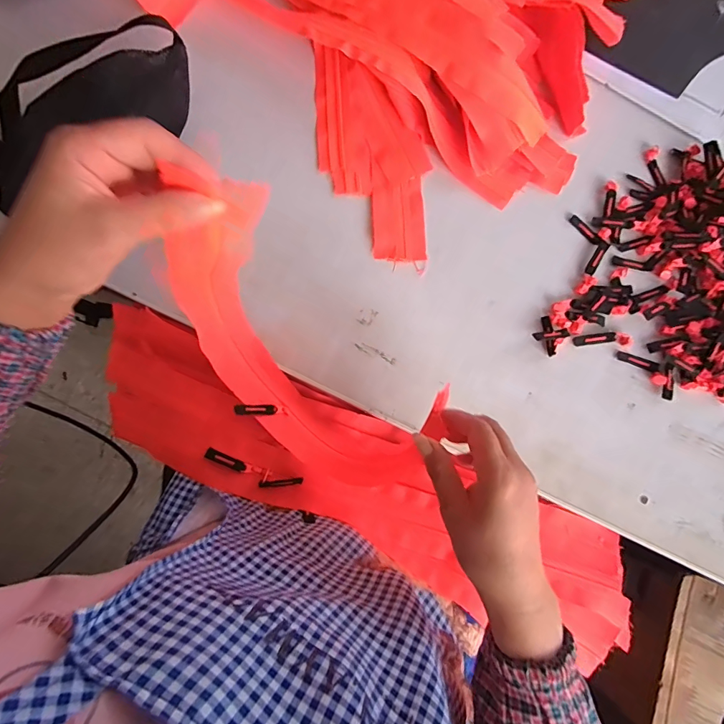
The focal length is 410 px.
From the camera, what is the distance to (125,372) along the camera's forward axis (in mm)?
506

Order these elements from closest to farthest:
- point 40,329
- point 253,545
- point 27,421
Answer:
point 40,329 < point 253,545 < point 27,421

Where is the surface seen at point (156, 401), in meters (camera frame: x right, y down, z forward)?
(-0.248, 0.047, 0.487)

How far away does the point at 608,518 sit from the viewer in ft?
1.485

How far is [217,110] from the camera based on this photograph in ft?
1.724

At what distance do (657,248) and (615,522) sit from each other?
1.059 feet

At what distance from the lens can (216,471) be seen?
0.447 m

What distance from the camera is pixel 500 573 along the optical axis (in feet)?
0.912

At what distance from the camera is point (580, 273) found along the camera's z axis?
500 mm

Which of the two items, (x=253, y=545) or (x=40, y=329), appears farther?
(x=253, y=545)

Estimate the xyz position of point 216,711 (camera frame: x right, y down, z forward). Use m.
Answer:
(-0.070, 0.166, 0.195)

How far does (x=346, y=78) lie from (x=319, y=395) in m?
0.415

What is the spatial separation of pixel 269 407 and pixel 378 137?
368 millimetres

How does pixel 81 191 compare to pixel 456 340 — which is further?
pixel 456 340

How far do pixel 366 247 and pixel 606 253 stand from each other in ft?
0.953

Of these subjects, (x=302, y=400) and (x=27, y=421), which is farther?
(x=27, y=421)

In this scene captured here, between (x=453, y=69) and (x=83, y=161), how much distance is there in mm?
450

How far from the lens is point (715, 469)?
0.461 m

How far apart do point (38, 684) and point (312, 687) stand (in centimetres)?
13.1

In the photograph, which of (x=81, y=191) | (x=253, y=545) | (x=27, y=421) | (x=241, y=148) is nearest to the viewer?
(x=81, y=191)

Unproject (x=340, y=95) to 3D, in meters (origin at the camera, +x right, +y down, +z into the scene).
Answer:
(-0.030, -0.350, 0.533)

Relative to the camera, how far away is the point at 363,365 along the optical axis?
47.4cm

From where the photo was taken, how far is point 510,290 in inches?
19.63
